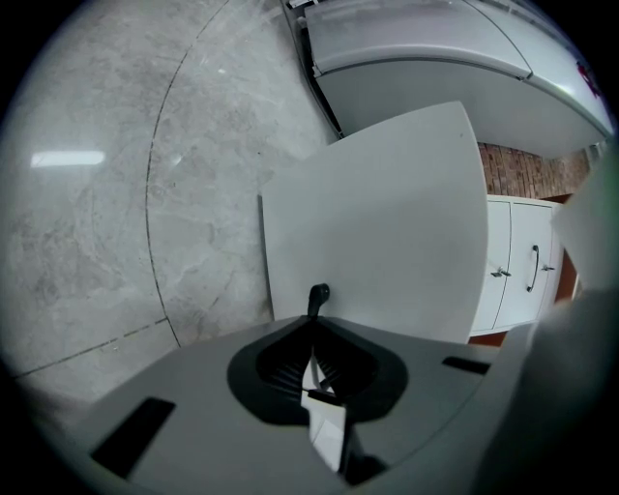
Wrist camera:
Tell me how much more distant the spot at pixel x=326, y=126 is than the spot at pixel x=180, y=211. Roughly is fine. Reply in plain English.
Answer:
Looks like 14 inches.
Please compute the straight-line distance between the handle at x=317, y=297 and the spot at pixel x=190, y=139. Roughly is fine. Reply in plain English.
Answer:
Straight line: 7 inches.
From the camera, how far is the handle at x=317, y=297? Roughly is fine. Reply in plain English.
Answer:
It's 4 inches away.
Given the spot at pixel x=207, y=270 and the spot at pixel x=243, y=250, return the one closer to the camera. Reply in plain English.
Answer:
Should be the spot at pixel x=207, y=270.
Range to the spot at pixel x=191, y=329? Roughly is fine. Reply in plain English.
Answer:
The camera is 4 inches from the spot at pixel x=191, y=329.
